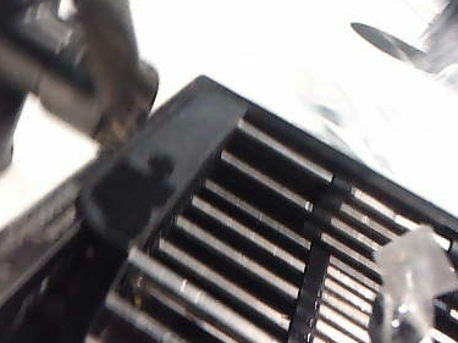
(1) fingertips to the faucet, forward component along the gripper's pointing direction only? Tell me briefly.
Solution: 13.3 centimeters along the approach axis.
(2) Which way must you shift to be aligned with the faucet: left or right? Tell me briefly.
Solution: Easy: left.
